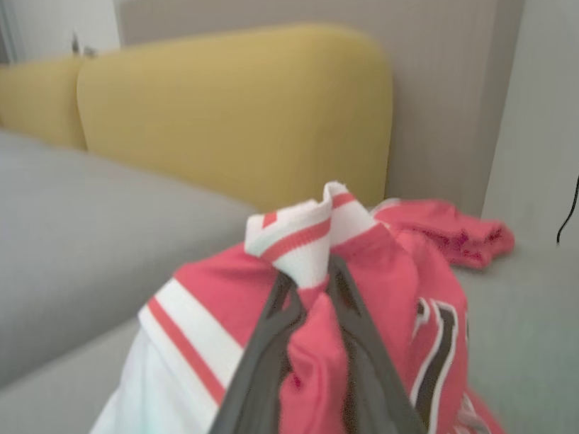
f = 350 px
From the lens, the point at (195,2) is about 118.1 cm away.
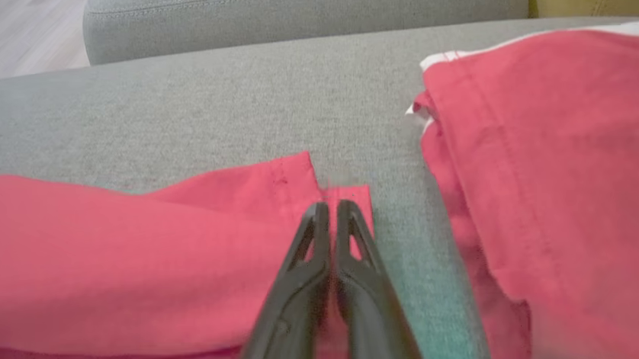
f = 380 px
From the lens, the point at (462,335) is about 11.8 cm away.
